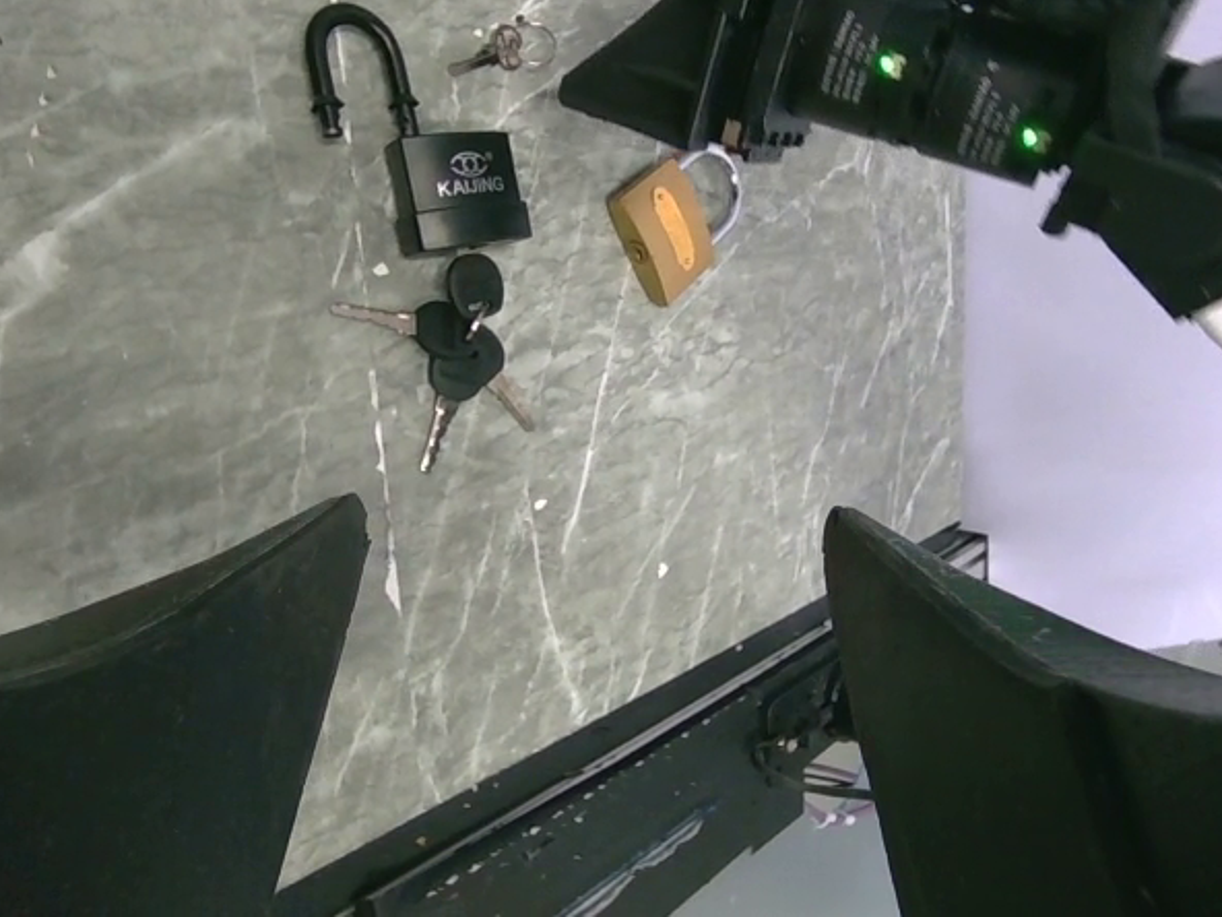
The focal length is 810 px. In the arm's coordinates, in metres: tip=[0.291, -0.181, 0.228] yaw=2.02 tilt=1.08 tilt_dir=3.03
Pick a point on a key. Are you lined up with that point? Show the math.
Key: at (473, 281)
Where the gripper would land, going straight down: (204, 452)
Offset right in the picture: about 0.104 m
Offset up in the picture: about 0.073 m
Picture right, in the arm's axes = (cos(yaw), sin(yaw)) = (cos(2.02), sin(2.02)) = (-0.434, 0.901)
Picture up, in the arm's axes = (-sin(yaw), cos(yaw)) = (-0.901, -0.434)
Move = offset right * picture right + offset up * picture up = 0.104 * (-0.434, 0.901) + 0.073 * (-0.901, -0.434) = (-0.111, 0.062) m
Goal = tip + move = (0.291, -0.181) + (-0.111, 0.062) = (0.180, -0.119) m
Distance to move = sqrt((-0.111)^2 + 0.062^2) = 0.127 m
Lined up (within 0.02 m)? 0.127 >= 0.02, so no
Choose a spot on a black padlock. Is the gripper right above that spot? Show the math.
Black padlock: at (455, 178)
Where the gripper would land, going straight down: (204, 452)
Offset right in the picture: about 0.089 m
Offset up in the picture: about 0.114 m
Picture right, in the arm's axes = (cos(yaw), sin(yaw)) = (cos(2.02), sin(2.02)) = (-0.434, 0.901)
Picture up, in the arm's axes = (-sin(yaw), cos(yaw)) = (-0.901, -0.434)
Move = offset right * picture right + offset up * picture up = 0.089 * (-0.434, 0.901) + 0.114 * (-0.901, -0.434) = (-0.141, 0.031) m
Goal = tip + move = (0.291, -0.181) + (-0.141, 0.031) = (0.150, -0.150) m
Distance to move = sqrt((-0.141)^2 + 0.031^2) = 0.144 m
Lined up (within 0.02 m)? 0.144 >= 0.02, so no
